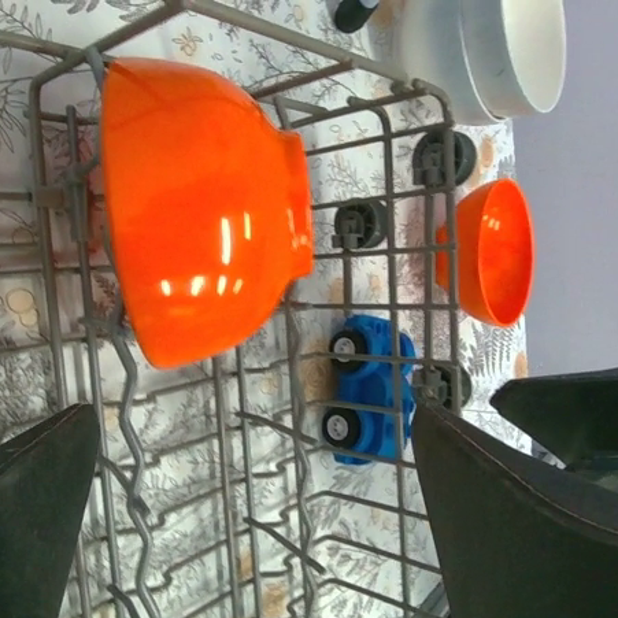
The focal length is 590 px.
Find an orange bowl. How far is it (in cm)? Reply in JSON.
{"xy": [204, 171], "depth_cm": 17.3}
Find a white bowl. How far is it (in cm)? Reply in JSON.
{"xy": [511, 28], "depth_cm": 35.4}
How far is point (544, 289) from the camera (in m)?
0.69
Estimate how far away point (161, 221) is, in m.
0.17
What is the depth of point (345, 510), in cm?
39.9
